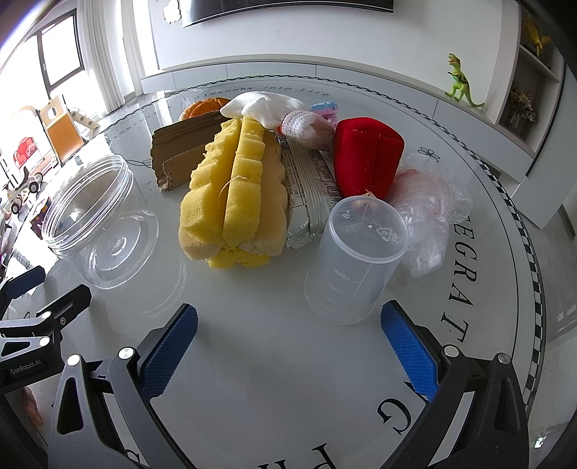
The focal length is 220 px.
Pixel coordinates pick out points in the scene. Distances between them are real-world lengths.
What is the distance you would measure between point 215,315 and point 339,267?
72 mm

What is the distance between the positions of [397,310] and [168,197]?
182 millimetres

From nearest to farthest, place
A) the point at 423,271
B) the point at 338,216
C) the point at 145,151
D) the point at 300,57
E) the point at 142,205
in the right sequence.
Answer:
the point at 338,216
the point at 423,271
the point at 142,205
the point at 145,151
the point at 300,57

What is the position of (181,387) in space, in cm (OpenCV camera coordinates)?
(-5.4, 7.2, 8.5)

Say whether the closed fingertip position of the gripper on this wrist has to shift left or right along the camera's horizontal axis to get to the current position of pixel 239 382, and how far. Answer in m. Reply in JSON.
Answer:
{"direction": "left", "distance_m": 0.025}

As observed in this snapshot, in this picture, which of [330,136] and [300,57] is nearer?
[330,136]

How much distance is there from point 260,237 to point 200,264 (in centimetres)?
5.3

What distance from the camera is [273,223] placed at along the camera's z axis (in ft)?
0.333

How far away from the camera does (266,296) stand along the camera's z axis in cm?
11.6

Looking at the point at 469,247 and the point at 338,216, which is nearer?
the point at 338,216

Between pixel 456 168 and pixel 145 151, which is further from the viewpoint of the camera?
pixel 145 151

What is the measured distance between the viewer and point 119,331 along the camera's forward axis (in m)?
0.097

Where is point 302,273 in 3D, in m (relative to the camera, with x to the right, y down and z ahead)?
(0.008, 0.017, 0.124)

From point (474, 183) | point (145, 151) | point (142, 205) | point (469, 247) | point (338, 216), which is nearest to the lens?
point (338, 216)

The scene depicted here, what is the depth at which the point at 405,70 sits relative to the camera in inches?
32.66

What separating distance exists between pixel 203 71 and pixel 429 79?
1480mm

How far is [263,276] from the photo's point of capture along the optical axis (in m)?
0.123

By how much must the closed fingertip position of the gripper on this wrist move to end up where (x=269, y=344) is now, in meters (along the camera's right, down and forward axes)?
(-0.011, 0.013, -0.029)

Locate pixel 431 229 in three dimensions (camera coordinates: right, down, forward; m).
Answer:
(0.078, -0.008, 0.102)

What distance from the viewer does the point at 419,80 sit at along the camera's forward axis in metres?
0.821

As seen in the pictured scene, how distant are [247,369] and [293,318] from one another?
0.036 metres

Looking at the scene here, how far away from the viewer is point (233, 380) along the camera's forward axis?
89 mm

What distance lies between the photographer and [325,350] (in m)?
0.098

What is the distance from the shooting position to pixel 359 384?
0.087 m

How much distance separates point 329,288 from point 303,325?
3.0 centimetres

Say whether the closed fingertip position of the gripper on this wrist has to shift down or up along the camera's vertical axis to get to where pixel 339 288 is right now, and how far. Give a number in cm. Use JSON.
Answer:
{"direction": "up", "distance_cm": 1.9}

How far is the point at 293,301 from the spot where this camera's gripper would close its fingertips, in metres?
0.016
